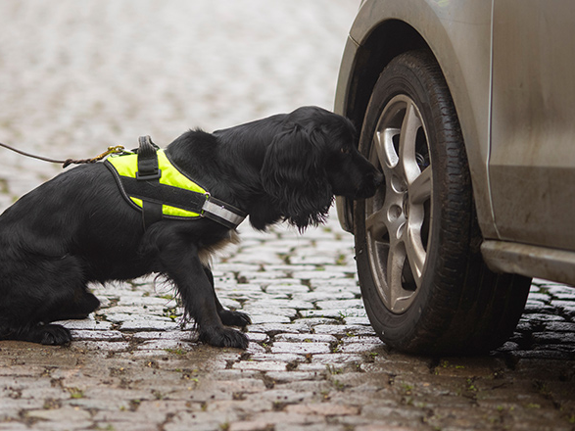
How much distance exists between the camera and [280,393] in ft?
20.6

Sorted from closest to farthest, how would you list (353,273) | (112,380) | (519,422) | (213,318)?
(519,422)
(112,380)
(213,318)
(353,273)

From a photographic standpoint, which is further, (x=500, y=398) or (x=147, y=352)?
(x=147, y=352)

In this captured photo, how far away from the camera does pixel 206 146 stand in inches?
317

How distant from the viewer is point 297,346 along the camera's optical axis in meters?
7.63

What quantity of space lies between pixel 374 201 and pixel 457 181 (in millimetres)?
1674

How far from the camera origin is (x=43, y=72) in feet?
103

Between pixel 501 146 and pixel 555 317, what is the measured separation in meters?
2.96

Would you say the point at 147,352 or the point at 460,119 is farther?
the point at 147,352

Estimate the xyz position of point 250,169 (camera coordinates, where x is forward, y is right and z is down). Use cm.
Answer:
(798, -16, -20)

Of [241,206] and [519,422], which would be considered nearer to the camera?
[519,422]

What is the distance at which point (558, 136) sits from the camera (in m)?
5.43

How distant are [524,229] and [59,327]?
288 centimetres

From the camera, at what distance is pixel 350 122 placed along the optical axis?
26.6 feet

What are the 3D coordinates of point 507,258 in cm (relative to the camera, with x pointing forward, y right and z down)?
(583, 71, 14)

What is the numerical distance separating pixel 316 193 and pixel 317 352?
2.86ft

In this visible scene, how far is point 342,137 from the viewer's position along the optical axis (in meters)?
7.93

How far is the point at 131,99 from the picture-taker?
27074mm

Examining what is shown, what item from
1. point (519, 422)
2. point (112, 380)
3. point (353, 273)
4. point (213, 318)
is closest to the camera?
point (519, 422)

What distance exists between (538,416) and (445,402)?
1.37 ft

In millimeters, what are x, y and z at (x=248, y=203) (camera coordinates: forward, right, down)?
(8015, -173, -54)

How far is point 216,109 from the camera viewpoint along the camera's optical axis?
82.4 ft

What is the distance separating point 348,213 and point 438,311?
2.20 meters
